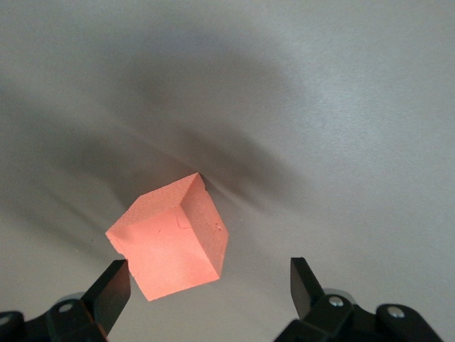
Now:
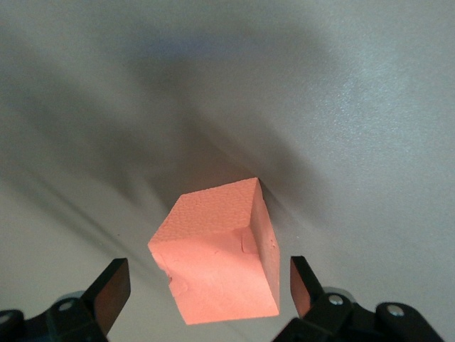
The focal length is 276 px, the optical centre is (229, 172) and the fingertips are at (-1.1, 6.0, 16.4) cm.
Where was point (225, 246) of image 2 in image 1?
[165, 224]
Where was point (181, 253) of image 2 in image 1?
[133, 236]
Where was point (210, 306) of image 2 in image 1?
[164, 279]
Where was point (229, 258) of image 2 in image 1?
[170, 235]
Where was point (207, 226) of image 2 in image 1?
[151, 212]
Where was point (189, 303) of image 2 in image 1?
[147, 281]
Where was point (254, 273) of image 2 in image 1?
[191, 244]
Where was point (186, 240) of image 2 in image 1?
[135, 225]
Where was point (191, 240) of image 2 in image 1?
[138, 224]
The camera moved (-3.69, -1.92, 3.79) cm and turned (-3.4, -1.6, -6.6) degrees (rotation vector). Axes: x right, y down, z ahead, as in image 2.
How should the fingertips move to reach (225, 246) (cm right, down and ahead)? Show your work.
Match in image 1: (165, 224)
Lens distortion: small
Corrected for the turn = (165, 224) rotated by (3.4, 1.6, 6.6) degrees = (169, 200)
Shift in x = 169 − 225 = -56 px
Pixels from centre = 169 − 229 = -60 px
Depth = (focal length × move right − pixels from centre × move ahead) / shift = (276 × (-3.69) − (-60) × 3.79) / (-56) = (-1018.44 − (-227.4)) / (-56) = -791.04 / (-56) = 14.1 cm
Right of the camera = (x − centre x) × depth / focal length = (225 − 229) × 14.1 / 276 = -0.2 cm
Down from the camera = (y − centre y) × depth / focal length = (246 − 172) × 14.1 / 276 = 3.8 cm
From the fingertips = (right, down, depth) − fingertips = (-0.2, 3.8, 14.1) − (-1.1, 6.0, 16.4) = (0.9, -2.2, -2.3) cm
Between the fingers? no
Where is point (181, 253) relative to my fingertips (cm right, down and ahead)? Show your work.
Match in image 1: (133, 236)
Lens distortion: small
Corrected for the turn = (133, 236) rotated by (3.4, 1.6, 6.6) degrees = (137, 208)
Shift in y = 208 − 253 = -45 px
Pixels from centre = 208 − 172 = 36 px
Depth = (focal length × move down − pixels from centre × move ahead) / shift = (276 × (-1.92) − 36 × 3.79) / (-45) = (-529.92 − 136.44) / (-45) = -666.36 / (-45) = 14.8 cm
Right of the camera = (x − centre x) × depth / focal length = (181 − 229) × 14.8 / 276 = -2.6 cm
Down from the camera = (y − centre y) × depth / focal length = (253 − 172) × 14.8 / 276 = 4.3 cm
From the fingertips = (right, down, depth) − fingertips = (-2.6, 4.3, 14.8) − (-1.1, 6.0, 16.4) = (-1.5, -1.7, -1.6) cm
Between the fingers? no
